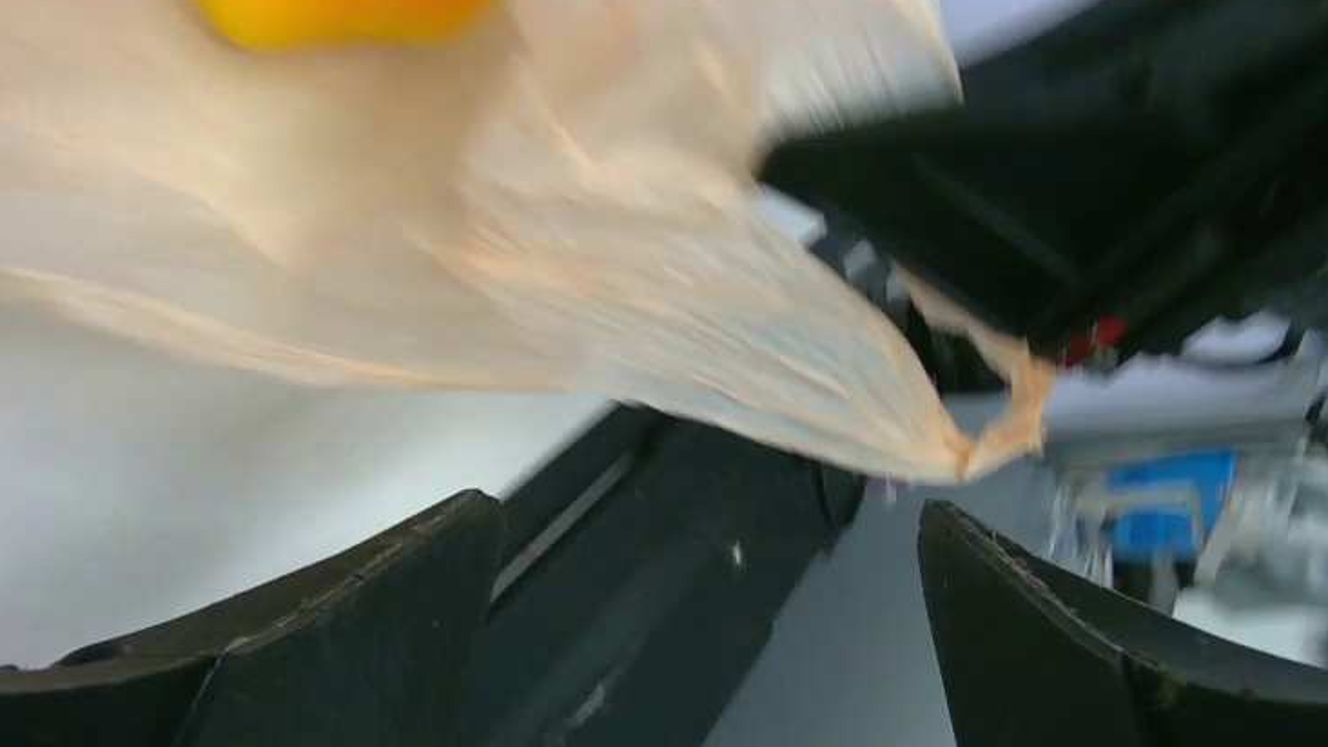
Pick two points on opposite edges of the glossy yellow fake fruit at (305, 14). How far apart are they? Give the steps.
Physical size ≈ 9.3 cm
Edge pixels: (205, 14), (479, 14)
Size in the image = 479 - 205 = 274 px
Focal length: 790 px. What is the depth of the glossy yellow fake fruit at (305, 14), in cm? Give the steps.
Depth = focal length · physical size / size in the image = 790 · 9.3 / 274 = 26.8 cm
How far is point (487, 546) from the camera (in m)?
0.146
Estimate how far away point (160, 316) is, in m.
0.234
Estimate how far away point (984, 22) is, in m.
0.646
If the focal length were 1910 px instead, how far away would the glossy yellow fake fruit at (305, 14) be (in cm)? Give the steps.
Depth = focal length · physical size / size in the image = 1910 · 9.3 / 274 = 64.8 cm
